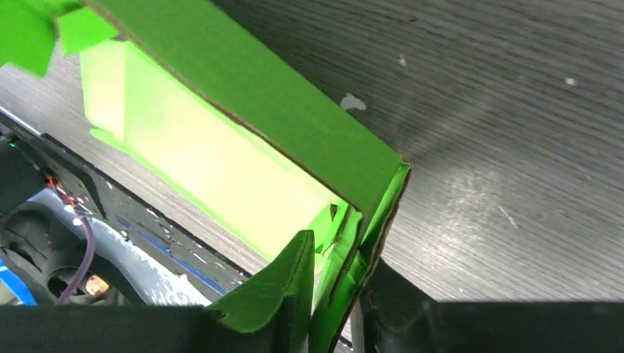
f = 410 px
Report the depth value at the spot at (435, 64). The spot at (435, 64) sits about 11.3cm away.
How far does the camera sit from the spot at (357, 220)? Somewhere near 10.3cm.
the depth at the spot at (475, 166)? Somewhere near 12.5cm.
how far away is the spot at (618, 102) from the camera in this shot Its depth is about 9.0cm.
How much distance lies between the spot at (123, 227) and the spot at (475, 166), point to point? About 40.5cm.
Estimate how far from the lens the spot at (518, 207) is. 12.4cm or so.
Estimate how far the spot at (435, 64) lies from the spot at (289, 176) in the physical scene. About 8.5cm.
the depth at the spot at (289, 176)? Roughly 17.8cm.
